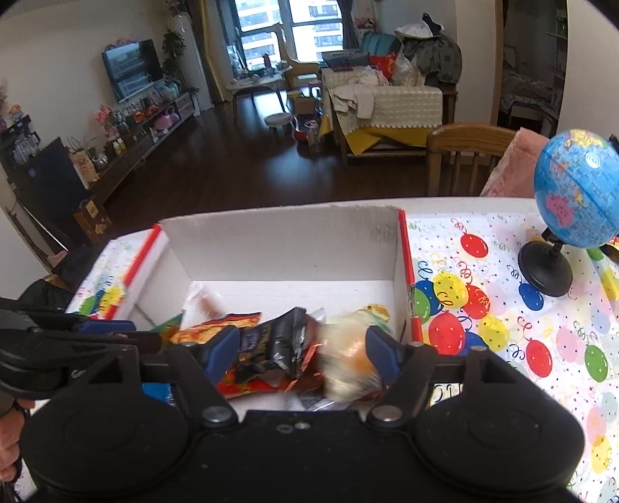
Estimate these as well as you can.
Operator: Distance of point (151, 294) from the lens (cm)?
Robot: 29.4 cm.
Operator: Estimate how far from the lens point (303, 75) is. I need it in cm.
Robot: 369.6 cm.
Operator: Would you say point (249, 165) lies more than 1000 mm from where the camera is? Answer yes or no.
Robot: Yes.
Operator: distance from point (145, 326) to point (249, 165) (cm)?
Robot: 215.6 cm.
